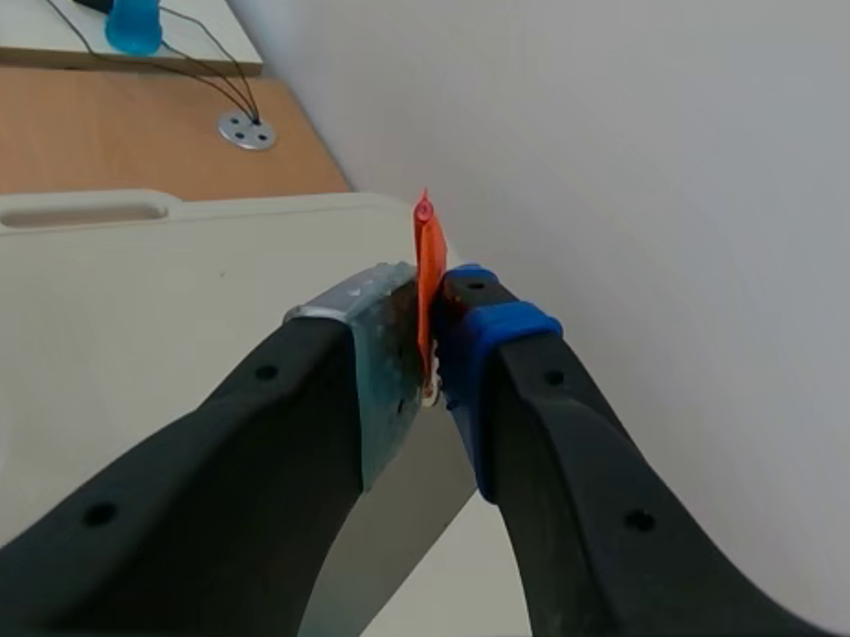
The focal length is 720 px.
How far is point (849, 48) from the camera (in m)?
0.49
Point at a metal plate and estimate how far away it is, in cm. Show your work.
Location: (239, 129)
Edge pixels: (219, 120), (273, 142)
Size in pixels = √((273 - 219)² + (142 - 120)²) = 58 px
Real size ≈ 7.5 cm
Depth = focal length × real size / size in pixels = 720 × 7.5 / 58 = 93.1 cm
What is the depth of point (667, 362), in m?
0.64
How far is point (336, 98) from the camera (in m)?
0.97
